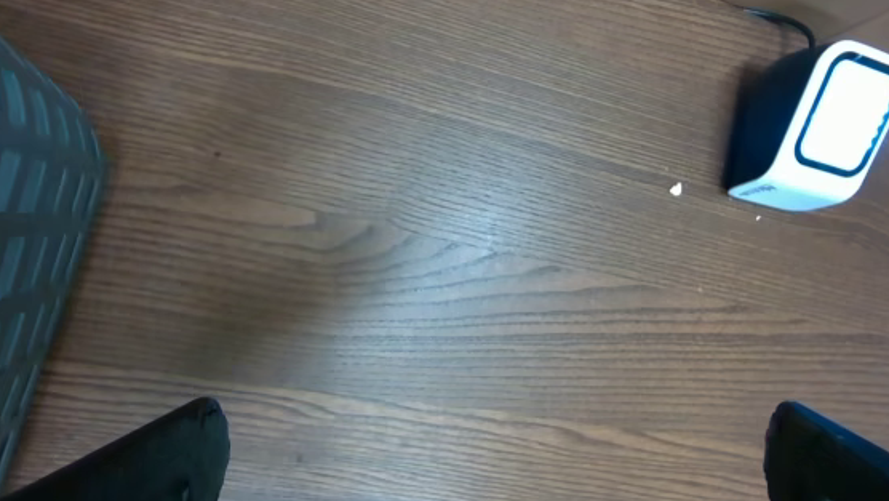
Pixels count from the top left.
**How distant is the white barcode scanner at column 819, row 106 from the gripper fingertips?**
Roughly 40.2 cm

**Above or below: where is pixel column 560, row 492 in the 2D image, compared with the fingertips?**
Below

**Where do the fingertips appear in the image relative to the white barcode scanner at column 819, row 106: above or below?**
Below

